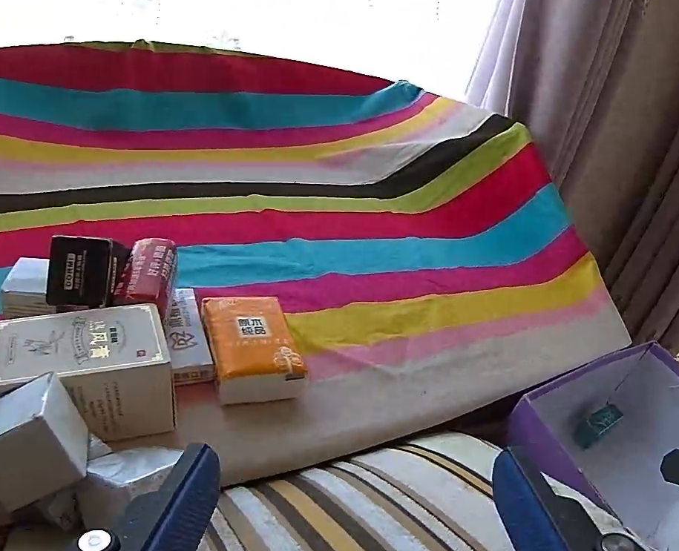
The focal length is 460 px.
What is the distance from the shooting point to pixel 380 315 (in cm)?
37.1

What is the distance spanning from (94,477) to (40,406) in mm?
36

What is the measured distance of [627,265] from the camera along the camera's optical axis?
1.00m

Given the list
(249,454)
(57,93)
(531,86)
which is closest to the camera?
(249,454)

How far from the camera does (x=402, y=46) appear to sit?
0.78 m

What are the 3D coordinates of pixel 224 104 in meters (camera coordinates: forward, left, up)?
(0.662, 0.178, 0.269)

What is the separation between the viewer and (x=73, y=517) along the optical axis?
0.15 meters

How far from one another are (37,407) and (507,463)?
163mm

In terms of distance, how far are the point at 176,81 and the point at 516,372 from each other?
0.60 metres

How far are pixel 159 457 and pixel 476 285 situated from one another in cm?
37.5

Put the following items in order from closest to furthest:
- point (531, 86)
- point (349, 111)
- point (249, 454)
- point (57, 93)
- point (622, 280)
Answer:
1. point (249, 454)
2. point (57, 93)
3. point (531, 86)
4. point (349, 111)
5. point (622, 280)

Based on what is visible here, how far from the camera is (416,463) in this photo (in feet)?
0.76

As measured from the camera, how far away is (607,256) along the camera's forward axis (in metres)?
1.08

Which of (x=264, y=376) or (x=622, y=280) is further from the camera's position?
(x=622, y=280)

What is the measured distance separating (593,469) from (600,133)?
664 mm

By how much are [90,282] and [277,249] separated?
0.22 metres

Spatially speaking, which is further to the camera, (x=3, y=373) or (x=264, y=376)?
(x=264, y=376)

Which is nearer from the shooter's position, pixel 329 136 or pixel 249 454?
pixel 249 454

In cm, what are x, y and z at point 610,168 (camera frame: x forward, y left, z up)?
(87.5, -59.7, 25.5)

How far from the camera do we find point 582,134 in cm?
75.3

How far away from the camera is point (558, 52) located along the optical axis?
0.56 m

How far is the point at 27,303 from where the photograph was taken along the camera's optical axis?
0.752ft

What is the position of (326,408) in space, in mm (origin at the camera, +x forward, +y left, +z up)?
(271, 8, -81)
